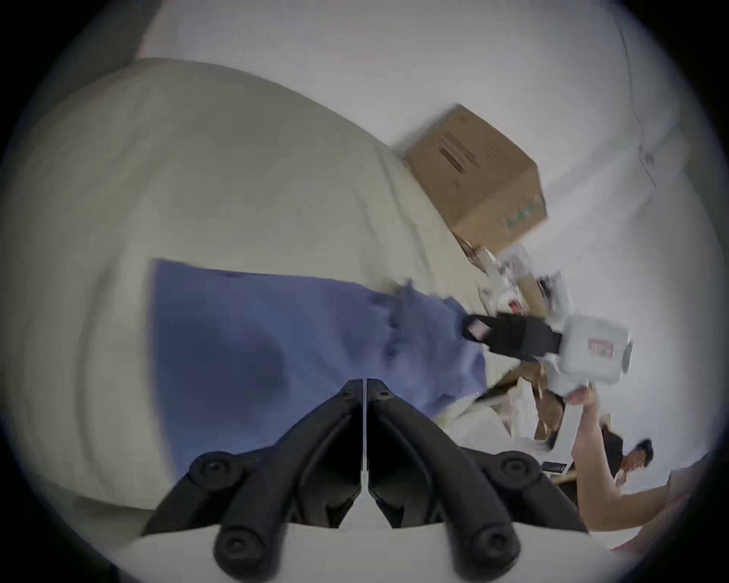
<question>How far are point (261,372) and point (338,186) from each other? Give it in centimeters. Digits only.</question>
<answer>35.1</answer>
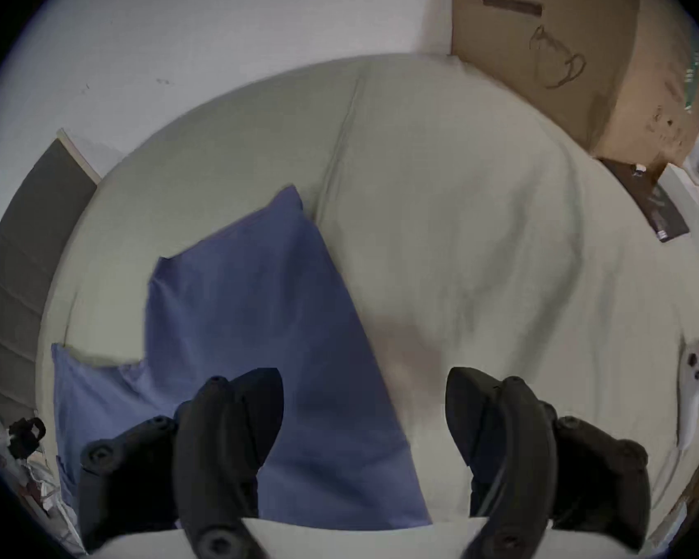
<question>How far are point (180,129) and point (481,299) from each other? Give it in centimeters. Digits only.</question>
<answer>73.6</answer>
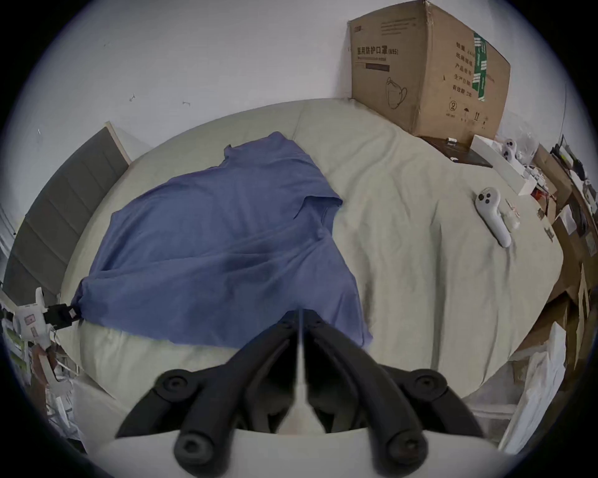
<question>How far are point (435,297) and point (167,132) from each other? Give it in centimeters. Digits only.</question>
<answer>133.0</answer>
